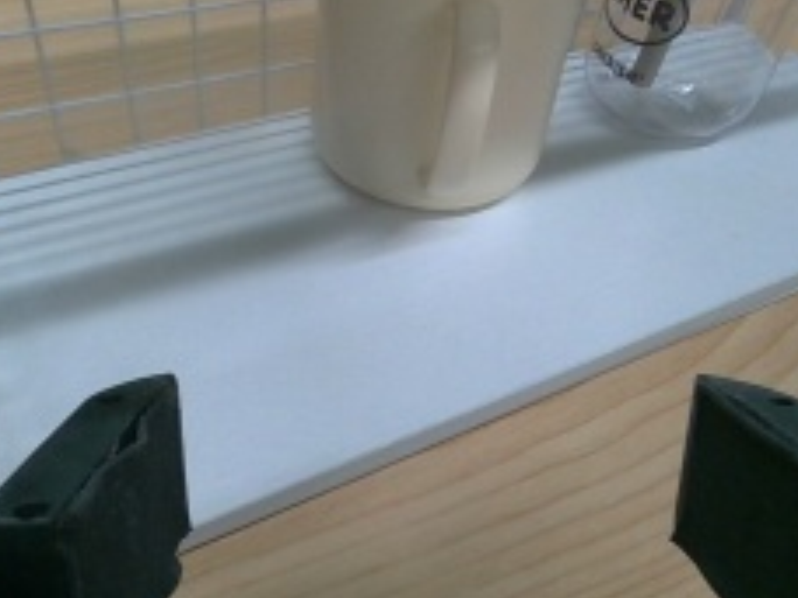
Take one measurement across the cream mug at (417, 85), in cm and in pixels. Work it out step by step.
Real span ~ 7.5 cm
Edges: (316, 85), (554, 85)
Span in pixels = 554 - 316 = 238 px
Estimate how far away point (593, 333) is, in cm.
23.4
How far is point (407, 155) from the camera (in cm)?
24.0
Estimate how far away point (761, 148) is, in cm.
31.1
